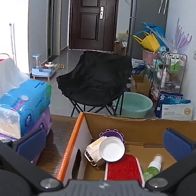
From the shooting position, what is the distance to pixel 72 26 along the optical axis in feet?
14.264

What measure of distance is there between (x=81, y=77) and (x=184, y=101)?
97.8 centimetres

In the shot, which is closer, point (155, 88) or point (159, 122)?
point (159, 122)

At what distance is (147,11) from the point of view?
2516mm

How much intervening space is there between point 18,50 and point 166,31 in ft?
7.233

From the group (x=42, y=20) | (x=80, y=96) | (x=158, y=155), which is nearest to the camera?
(x=158, y=155)

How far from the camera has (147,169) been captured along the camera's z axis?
28.9 cm

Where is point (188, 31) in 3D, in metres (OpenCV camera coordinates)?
(0.967, -0.706, 1.723)

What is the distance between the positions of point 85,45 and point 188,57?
321.7 cm

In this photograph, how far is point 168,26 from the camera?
2416mm

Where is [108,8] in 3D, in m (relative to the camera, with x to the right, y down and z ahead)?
(0.247, -2.144, 4.071)

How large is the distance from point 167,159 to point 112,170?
14.6 cm

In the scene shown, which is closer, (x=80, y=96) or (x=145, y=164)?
(x=145, y=164)

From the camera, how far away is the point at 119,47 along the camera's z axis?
4.084 m

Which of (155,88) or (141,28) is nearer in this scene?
(155,88)

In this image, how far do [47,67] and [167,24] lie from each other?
76.97 inches

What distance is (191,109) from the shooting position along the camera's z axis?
4.942 ft

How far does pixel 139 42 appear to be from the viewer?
2544 mm

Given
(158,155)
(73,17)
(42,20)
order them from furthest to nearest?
(73,17)
(42,20)
(158,155)

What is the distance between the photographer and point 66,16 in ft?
13.248

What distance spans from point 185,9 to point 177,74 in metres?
0.784

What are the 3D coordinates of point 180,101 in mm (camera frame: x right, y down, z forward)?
(770, 45, 1625)

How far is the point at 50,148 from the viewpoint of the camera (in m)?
0.361
